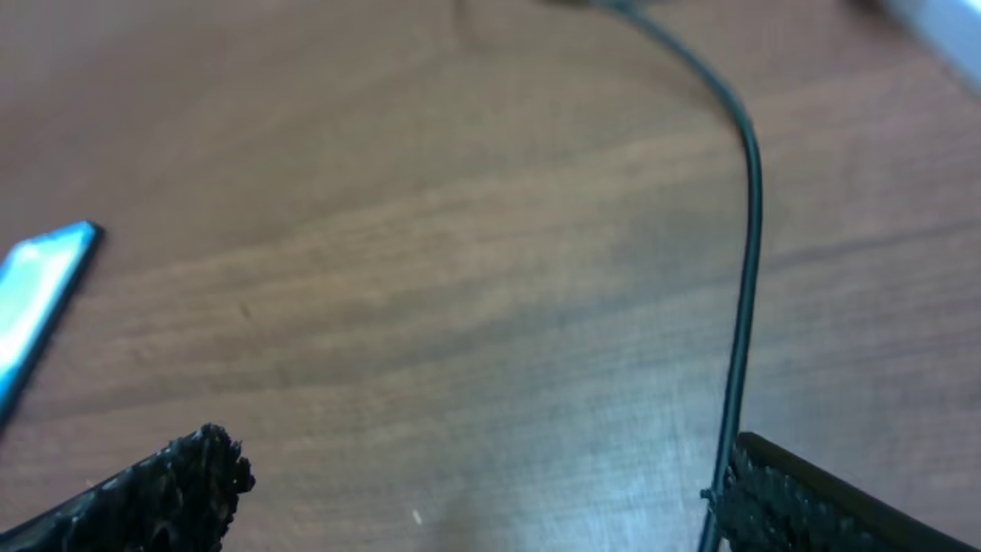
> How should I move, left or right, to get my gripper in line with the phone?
left
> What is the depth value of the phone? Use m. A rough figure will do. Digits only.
0.32
